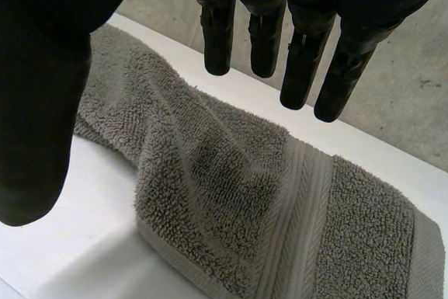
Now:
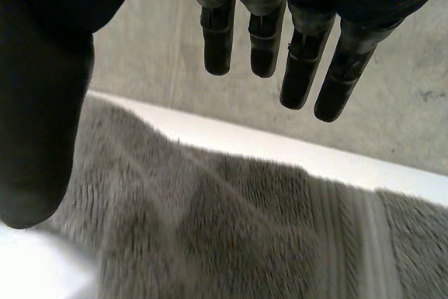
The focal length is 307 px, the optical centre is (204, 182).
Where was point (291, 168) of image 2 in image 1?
[278, 127]
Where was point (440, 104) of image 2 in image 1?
[433, 94]
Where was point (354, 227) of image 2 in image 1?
[308, 177]
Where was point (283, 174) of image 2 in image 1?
[271, 130]
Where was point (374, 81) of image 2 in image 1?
[382, 60]
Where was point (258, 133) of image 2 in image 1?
[266, 88]
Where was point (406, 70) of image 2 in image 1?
[413, 56]
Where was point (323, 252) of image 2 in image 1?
[283, 189]
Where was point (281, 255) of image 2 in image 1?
[254, 185]
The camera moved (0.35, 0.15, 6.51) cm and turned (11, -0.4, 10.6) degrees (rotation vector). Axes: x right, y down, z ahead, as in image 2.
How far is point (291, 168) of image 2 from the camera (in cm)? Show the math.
Match in image 1: (278, 127)
Lens distortion: small
Corrected for the turn = (278, 127) rotated by (-11, 0.4, -10.6) degrees = (273, 174)
Parallax in x = 273 - 291 = -18 px
Pixels from centre = 273 - 204 = 69 px
Depth = (focal length · move right - pixels from centre · move ahead) / parallax = (307 · 0.35 - 69 · 6.51) / (-18) = (107.45 - 449.19) / (-18) = -341.74 / (-18) = 19.0 cm
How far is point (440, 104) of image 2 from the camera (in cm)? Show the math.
Match in image 1: (433, 94)
Lens distortion: small
Corrected for the turn = (433, 94) rotated by (-11, 0.4, -10.6) degrees = (411, 116)
Parallax in x = 411 - 440 = -29 px
Pixels from centre = 411 - 204 = 207 px
Depth = (focal length · move right - pixels from centre · move ahead) / parallax = (307 · 0.35 - 207 · 6.51) / (-29) = (107.45 - 1347.57) / (-29) = -1240.12 / (-29) = 42.8 cm
